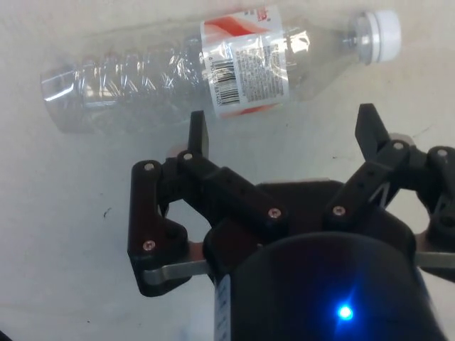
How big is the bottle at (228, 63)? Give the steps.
Real span: about 22.2 cm
Endpoints: (43, 94), (400, 36)
Span in the image = sqrt((400 - 43)^2 + (94 - 36)^2) = 362 px
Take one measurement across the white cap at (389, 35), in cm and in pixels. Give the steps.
Real span: about 1.7 cm
Endpoints: (372, 37), (400, 34)
Span in the image = sqrt((400 - 372)^2 + (37 - 34)^2) = 28 px
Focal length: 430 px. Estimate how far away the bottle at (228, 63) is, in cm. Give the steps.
Distance = focal length * real span / span in the image = 430 * 22.2 / 362 = 26.4 cm
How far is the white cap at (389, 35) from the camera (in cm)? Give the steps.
Distance = focal length * real span / span in the image = 430 * 1.7 / 28 = 26.1 cm
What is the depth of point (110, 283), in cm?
51.0
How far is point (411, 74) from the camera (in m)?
0.337
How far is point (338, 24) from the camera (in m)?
0.308
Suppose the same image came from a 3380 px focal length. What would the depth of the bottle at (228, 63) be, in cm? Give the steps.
Distance = focal length * real span / span in the image = 3380 * 22.2 / 362 = 207.3 cm
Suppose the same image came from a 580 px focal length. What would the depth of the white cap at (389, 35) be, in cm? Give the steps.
Distance = focal length * real span / span in the image = 580 * 1.7 / 28 = 35.2 cm
